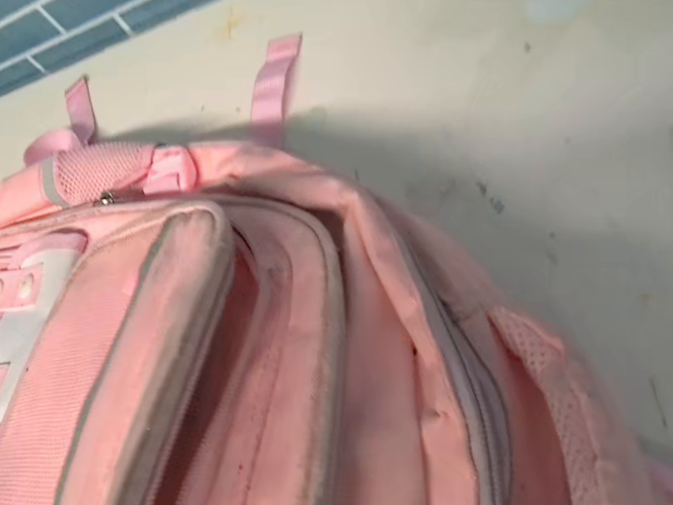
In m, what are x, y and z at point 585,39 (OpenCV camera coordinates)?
(0.130, -0.108, 0.336)

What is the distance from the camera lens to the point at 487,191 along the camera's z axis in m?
0.32

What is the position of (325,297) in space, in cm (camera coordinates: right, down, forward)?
(-0.6, 1.7, 23.0)

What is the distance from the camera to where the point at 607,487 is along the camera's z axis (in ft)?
0.61

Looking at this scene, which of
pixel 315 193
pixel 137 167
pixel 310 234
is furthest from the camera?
pixel 137 167

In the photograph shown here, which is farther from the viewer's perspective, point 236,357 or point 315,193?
point 315,193

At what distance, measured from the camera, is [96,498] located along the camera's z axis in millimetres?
181

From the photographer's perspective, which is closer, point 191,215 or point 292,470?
point 292,470

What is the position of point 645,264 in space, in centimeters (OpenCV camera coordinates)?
(13.3, 0.5, 27.9)

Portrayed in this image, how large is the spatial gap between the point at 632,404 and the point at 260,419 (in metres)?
0.16

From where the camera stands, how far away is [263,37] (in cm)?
43.1

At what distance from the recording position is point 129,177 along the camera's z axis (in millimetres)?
332

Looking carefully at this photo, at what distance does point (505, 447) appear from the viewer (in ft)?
0.67

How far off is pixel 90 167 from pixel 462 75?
9.41 inches

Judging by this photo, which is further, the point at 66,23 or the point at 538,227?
the point at 66,23

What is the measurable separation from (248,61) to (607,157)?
0.820 feet

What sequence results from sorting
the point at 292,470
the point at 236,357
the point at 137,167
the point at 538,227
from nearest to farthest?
the point at 292,470, the point at 236,357, the point at 538,227, the point at 137,167

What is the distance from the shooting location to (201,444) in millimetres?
208

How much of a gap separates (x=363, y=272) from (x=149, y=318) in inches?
3.62

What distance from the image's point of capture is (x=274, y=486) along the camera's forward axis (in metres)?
0.20

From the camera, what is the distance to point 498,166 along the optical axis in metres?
0.32

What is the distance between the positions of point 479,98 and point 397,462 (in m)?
0.21

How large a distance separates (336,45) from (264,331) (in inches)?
9.53
